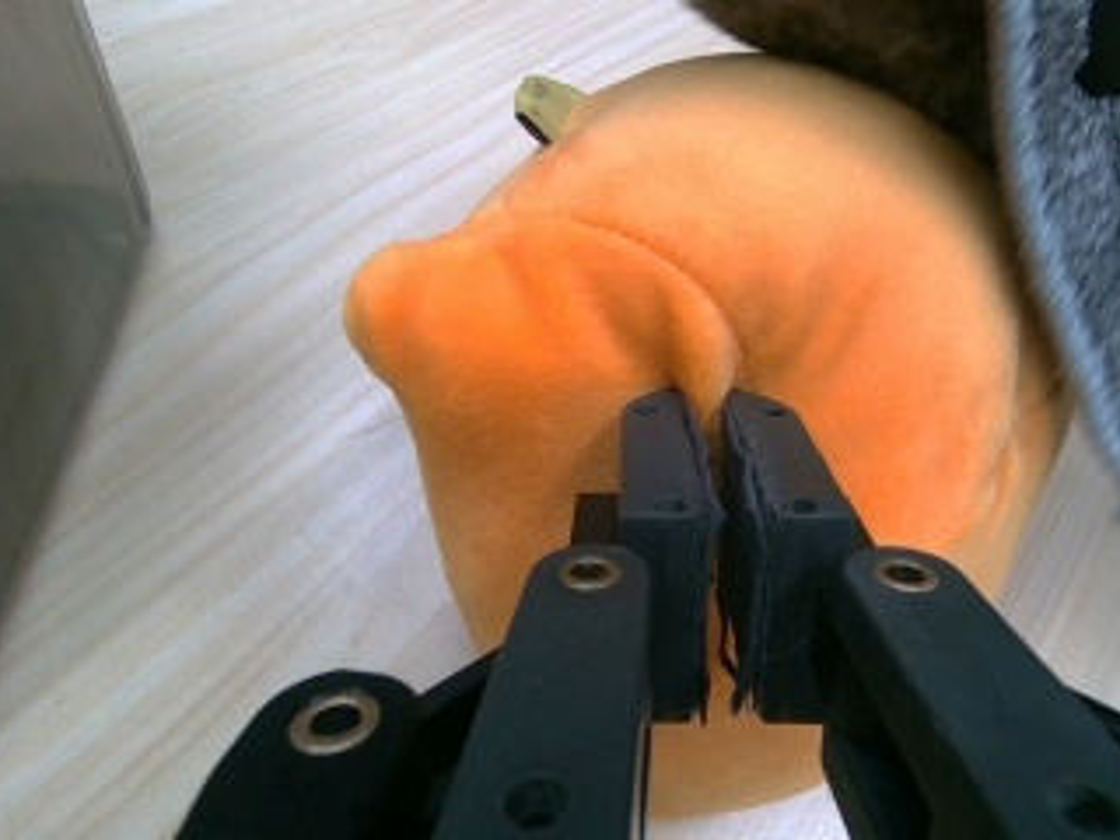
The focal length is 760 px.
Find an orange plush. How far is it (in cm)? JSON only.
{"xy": [747, 236], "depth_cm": 12.0}
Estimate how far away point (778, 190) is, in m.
0.123
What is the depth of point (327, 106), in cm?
25.9
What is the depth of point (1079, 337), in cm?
11.9
